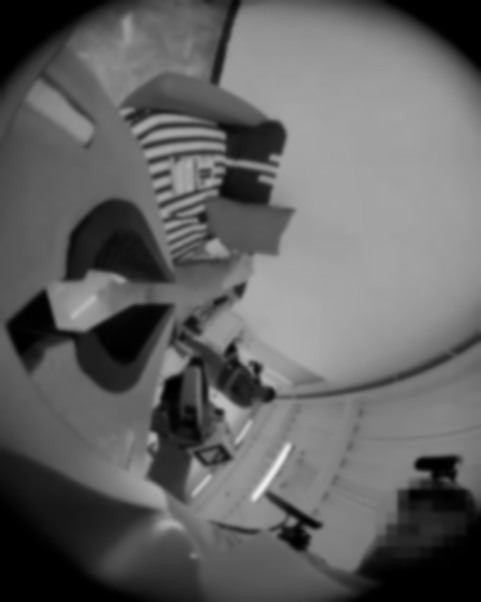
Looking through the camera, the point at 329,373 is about 66.1 in away.
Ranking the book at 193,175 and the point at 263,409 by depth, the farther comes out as the point at 263,409.
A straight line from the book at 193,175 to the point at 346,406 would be 110.6 in long.
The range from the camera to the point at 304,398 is 101.2 in.
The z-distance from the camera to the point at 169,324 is 3.8 in.
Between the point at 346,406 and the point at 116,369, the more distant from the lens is the point at 346,406.
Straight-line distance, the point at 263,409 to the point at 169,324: 203.8 in.
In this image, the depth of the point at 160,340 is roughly 3.2 in.
